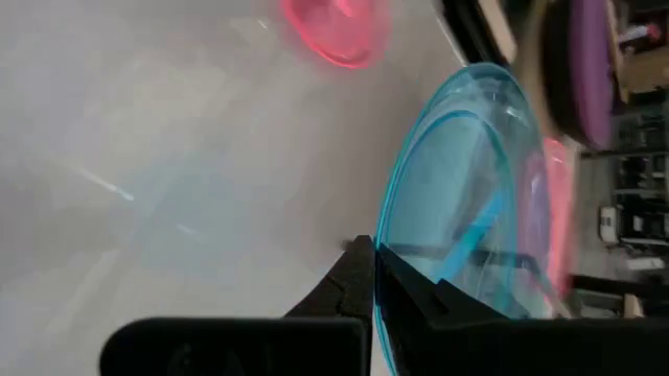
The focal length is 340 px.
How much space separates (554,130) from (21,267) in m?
0.462

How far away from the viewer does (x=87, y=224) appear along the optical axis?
0.669ft

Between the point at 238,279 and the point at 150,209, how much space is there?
87mm

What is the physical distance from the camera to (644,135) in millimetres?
3376

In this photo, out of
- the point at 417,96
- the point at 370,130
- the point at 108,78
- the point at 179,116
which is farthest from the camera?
the point at 417,96

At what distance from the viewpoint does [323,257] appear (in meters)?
0.331

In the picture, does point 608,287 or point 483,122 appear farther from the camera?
point 608,287

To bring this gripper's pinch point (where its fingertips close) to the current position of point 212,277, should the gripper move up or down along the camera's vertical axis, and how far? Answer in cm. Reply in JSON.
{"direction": "down", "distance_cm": 4.7}

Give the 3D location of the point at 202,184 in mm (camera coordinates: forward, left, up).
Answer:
(252, 99, 5)

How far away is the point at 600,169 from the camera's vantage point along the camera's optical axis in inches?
156.44

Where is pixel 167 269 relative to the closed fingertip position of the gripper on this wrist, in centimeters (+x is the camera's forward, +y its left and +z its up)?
(12.5, 12.6, -3.7)

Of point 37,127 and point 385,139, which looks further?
point 385,139

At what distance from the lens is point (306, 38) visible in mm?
319

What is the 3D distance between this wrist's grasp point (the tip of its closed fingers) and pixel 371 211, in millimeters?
273

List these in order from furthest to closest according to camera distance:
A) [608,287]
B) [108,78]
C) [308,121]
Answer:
1. [608,287]
2. [308,121]
3. [108,78]

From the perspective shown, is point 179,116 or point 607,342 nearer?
point 607,342

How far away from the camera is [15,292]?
18.2 centimetres

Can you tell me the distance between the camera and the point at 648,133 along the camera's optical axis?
3.354 meters

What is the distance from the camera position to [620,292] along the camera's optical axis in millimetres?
2423

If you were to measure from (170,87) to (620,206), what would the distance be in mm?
5177

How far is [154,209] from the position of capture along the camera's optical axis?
0.229m

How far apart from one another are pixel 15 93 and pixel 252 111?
14.4cm

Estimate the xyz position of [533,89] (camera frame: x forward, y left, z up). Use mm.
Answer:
(331, -195, 100)

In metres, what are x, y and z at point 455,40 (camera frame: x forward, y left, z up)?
(0.516, -0.184, 0.230)

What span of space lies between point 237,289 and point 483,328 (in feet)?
0.839

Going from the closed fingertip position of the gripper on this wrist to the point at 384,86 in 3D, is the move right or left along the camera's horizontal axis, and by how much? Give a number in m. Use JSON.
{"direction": "right", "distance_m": 0.047}

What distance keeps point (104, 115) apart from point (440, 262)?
21.5cm
